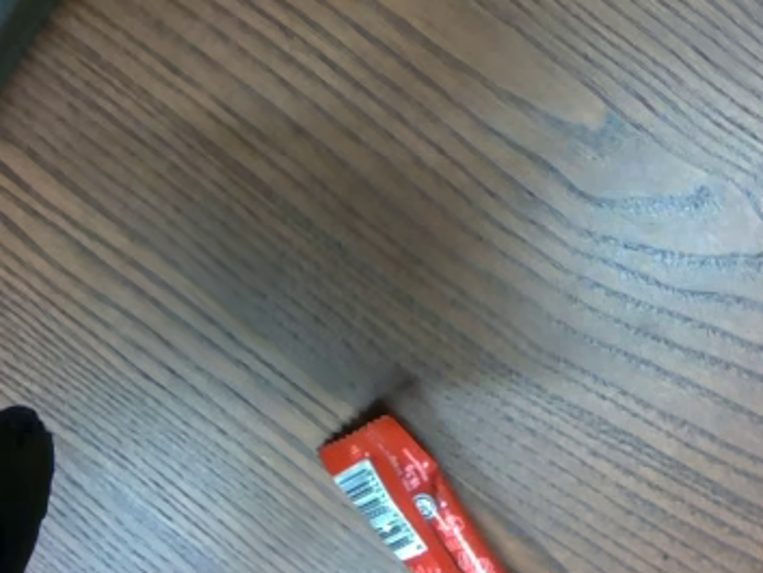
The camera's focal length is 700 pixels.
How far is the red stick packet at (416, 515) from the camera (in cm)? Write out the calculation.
Actual size ≈ 2.6 cm
Endpoints: (384, 542), (449, 489)
Size in pixels = √((449 − 384)² + (542 − 489)²) = 84 px
Depth = focal length × actual size ÷ size in pixels = 700 × 2.6 ÷ 84 = 21.7 cm
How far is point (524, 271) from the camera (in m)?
0.222
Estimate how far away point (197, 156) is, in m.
0.222
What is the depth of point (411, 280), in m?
0.223
